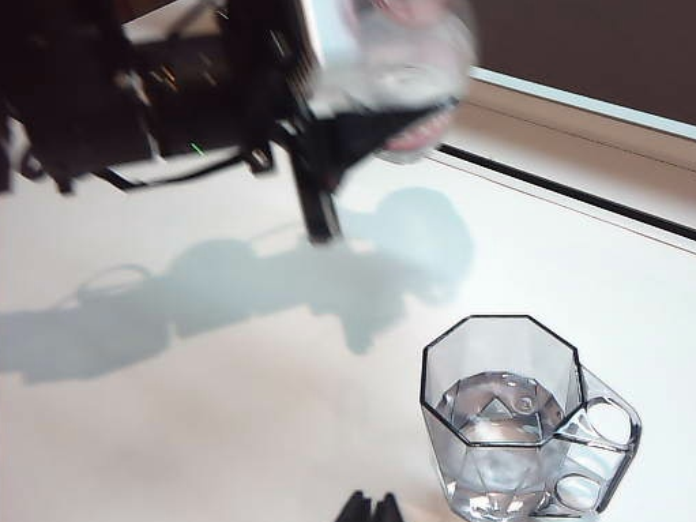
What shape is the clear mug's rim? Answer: Octagonal, with straight sides.
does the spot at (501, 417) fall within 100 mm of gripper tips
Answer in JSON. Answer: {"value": false}
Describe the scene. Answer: A blurred black robot arm holds a clear object above a white surface, casting a bluish shadow. A clear, faceted mug with a handle stands on the surface. Dark gripper tips show at the bottom edge of the photo.
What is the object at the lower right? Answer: A clear mug with a handle.
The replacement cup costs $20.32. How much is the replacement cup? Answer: The replacement cup costs $20.32.
